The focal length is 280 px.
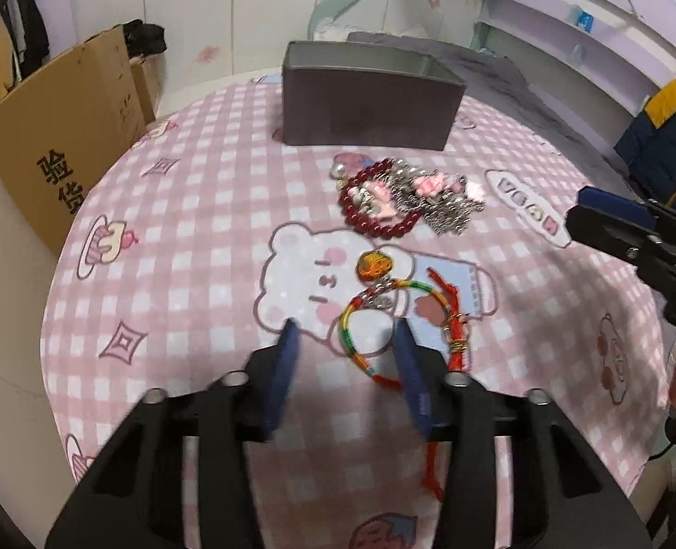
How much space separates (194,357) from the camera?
0.117 m

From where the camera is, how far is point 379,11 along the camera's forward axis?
0.971m

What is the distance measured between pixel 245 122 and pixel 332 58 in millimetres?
104

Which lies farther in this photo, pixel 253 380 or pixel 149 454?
pixel 253 380

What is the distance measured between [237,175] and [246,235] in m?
0.057

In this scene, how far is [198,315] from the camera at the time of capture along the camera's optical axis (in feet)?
0.419

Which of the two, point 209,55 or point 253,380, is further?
point 209,55

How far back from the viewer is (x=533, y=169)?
233mm

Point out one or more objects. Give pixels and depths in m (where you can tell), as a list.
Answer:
- small orange charm [374, 266]: 0.146 m
- rainbow cord bracelet [359, 325]

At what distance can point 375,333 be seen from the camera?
0.132 metres

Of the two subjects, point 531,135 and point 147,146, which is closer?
point 147,146

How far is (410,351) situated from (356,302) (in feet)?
0.155

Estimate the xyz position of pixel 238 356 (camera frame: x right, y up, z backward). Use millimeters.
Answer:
(-45, -37, -120)

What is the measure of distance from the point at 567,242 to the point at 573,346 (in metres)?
0.099

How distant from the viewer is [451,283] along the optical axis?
0.493 ft

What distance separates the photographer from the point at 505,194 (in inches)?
7.89

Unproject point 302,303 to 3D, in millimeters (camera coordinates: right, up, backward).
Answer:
(-17, -14, -137)

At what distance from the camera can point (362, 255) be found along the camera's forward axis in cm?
15.5
